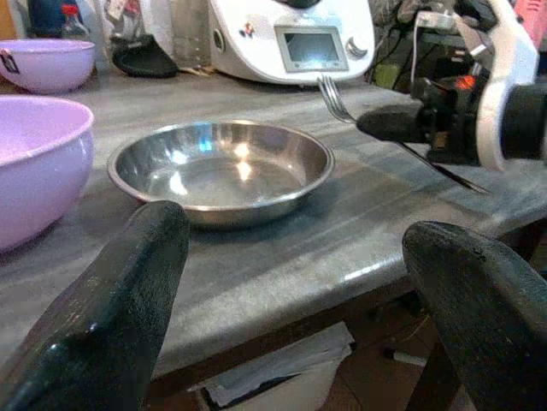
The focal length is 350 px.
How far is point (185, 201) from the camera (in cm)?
24.8
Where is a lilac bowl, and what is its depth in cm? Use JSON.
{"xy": [40, 183], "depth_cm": 17.2}
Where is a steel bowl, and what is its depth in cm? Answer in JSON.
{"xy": [236, 175], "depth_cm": 28.5}
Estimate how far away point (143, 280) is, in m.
0.068
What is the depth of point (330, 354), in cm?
71.9
